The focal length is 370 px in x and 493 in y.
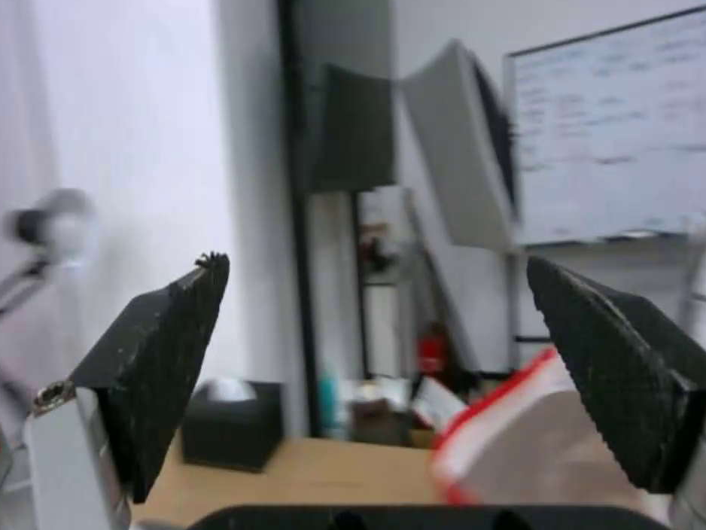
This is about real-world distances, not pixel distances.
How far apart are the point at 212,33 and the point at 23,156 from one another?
564 mm

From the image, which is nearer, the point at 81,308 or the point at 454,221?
the point at 81,308

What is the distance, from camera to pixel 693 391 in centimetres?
6.9

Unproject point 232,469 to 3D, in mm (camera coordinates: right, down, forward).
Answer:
(-247, 315, 749)

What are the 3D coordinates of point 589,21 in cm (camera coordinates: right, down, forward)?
(150.3, -116.0, 230.9)

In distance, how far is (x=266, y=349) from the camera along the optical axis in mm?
927

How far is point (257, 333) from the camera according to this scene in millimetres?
892

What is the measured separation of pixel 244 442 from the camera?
74.3 centimetres

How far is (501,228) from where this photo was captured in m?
1.56

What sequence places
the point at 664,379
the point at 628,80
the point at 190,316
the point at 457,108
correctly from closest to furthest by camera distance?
the point at 664,379 < the point at 190,316 < the point at 457,108 < the point at 628,80

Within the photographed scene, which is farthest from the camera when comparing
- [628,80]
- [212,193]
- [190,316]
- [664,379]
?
[628,80]

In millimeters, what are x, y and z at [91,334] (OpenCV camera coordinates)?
(-653, 131, 907)

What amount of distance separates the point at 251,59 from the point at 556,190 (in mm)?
2225

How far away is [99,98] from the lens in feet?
2.65

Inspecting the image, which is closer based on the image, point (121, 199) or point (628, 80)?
point (121, 199)

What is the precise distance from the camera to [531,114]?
239.7 centimetres

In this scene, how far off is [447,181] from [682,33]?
68.16 inches

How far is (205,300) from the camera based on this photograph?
0.11 m

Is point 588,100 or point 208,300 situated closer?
point 208,300

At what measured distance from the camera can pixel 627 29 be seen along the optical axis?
2.22 m

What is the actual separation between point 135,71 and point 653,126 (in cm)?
278.2

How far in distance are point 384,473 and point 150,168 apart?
68.0cm

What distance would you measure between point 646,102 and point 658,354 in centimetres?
289.7
